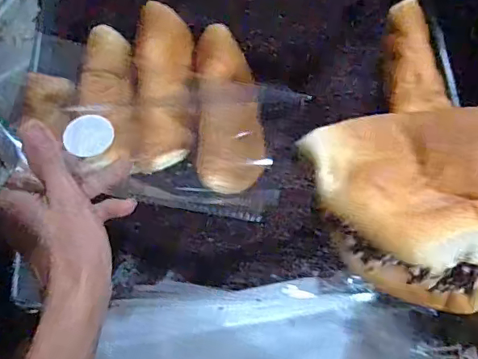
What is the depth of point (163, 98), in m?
0.462
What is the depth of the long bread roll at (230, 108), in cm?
48.4
